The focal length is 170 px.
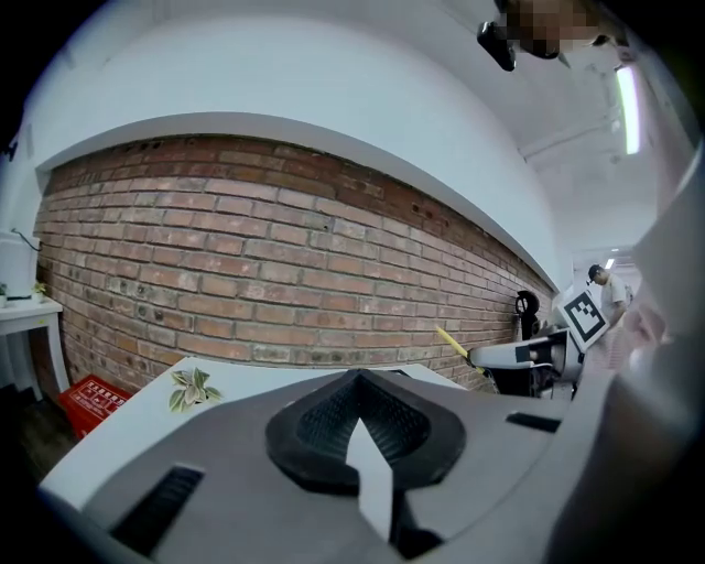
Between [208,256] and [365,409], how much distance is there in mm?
521

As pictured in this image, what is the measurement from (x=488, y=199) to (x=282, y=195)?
886 millimetres

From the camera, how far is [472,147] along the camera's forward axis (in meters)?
0.605

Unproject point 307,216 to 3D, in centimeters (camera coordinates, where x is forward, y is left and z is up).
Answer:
(47.4, 14.0, 20.4)

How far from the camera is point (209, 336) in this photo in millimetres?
366

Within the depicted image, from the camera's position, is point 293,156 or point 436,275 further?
point 436,275

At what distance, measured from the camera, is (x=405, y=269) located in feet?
1.942

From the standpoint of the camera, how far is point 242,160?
0.398 metres

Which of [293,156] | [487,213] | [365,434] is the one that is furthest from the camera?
[487,213]

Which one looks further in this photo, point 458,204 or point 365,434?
point 458,204

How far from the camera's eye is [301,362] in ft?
1.491

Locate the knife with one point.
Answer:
(449, 339)

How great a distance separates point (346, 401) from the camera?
8.6cm

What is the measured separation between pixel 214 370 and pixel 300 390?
0.440 m

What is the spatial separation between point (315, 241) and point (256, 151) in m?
0.377

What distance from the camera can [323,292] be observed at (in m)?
0.486

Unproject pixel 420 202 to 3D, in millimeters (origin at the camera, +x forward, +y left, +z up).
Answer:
(628, -277, 342)

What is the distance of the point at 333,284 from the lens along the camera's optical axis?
0.497 metres
